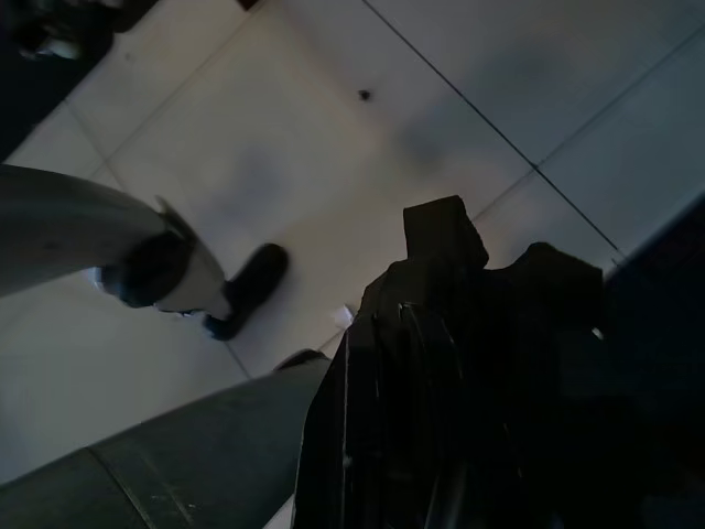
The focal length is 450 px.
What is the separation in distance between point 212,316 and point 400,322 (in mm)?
684

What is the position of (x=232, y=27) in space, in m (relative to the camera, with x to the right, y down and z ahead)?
(-0.239, -0.463, 0.892)

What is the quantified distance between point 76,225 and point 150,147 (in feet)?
1.994

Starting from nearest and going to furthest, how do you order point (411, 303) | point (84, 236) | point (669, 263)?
1. point (411, 303)
2. point (84, 236)
3. point (669, 263)

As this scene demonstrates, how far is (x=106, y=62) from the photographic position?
3.111 ft

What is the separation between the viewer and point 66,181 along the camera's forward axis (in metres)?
0.333

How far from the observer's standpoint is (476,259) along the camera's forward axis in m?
0.137

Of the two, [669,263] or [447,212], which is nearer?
[447,212]

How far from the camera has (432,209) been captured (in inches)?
6.25

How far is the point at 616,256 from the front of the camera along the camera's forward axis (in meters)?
0.630

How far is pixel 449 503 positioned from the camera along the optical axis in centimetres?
6.2

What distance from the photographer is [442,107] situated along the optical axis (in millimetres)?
751

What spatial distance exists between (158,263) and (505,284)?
0.368 meters

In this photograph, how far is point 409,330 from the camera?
87mm

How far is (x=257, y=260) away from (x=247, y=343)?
13.8 cm

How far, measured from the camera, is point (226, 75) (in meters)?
0.869

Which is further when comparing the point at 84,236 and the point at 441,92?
the point at 441,92

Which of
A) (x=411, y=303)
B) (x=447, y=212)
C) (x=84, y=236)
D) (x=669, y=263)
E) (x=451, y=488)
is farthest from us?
(x=669, y=263)

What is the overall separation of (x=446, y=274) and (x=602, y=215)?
630mm

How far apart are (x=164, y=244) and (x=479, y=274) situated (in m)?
0.365

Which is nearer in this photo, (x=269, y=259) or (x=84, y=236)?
(x=84, y=236)

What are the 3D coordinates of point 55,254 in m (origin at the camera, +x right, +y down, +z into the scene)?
(-0.212, -0.003, 0.319)

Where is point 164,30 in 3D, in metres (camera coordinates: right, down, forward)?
(-0.391, -0.475, 0.930)
